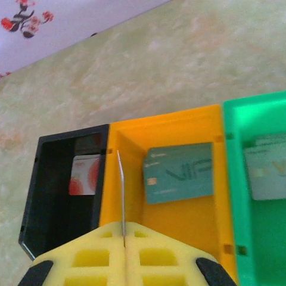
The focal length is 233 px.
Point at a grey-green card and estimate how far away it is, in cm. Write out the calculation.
Pixel: (178, 173)
Edges: (176, 146), (180, 200)
Size in pixels = sqrt((180 - 176)^2 + (200 - 146)^2) = 54 px
Real size ≈ 6.5 cm
Distance = focal length * real size / size in pixels = 233 * 6.5 / 54 = 28.0 cm
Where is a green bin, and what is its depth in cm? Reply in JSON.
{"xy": [261, 98], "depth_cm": 19.4}
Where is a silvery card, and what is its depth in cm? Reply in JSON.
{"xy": [279, 173], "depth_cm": 22.2}
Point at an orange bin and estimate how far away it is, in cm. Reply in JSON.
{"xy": [166, 122], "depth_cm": 23.6}
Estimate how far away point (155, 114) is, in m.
0.337
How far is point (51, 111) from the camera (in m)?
0.466
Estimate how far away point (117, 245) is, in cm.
7.2
